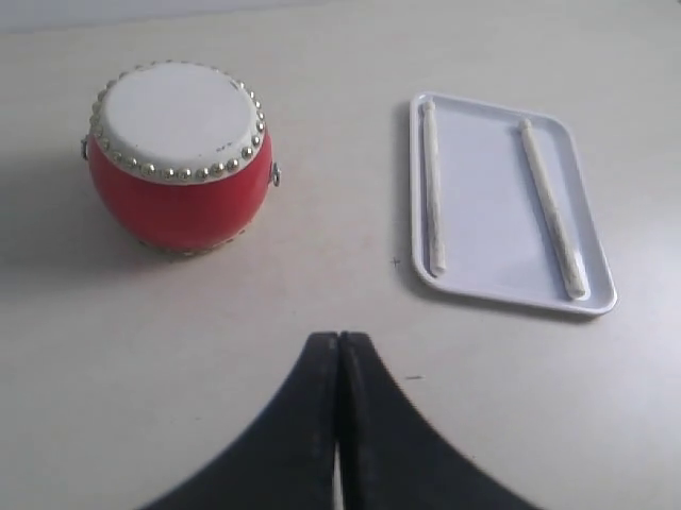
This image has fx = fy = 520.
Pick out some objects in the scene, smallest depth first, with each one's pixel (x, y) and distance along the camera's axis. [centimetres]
- red drum: [180, 154], 35.9 cm
- white drumstick: [436, 248], 48.4 cm
- white drumstick: [567, 256], 49.9 cm
- white tray: [498, 247], 50.3 cm

